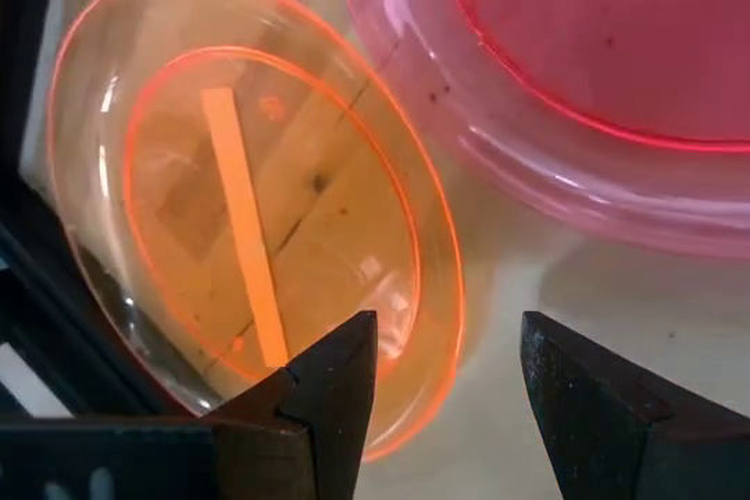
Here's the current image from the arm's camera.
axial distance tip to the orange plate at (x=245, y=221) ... 4.4 cm
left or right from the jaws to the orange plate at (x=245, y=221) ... left
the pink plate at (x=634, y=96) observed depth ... 8.9 cm
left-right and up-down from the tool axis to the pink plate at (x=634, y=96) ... right: 3.4 cm; up: 5.4 cm
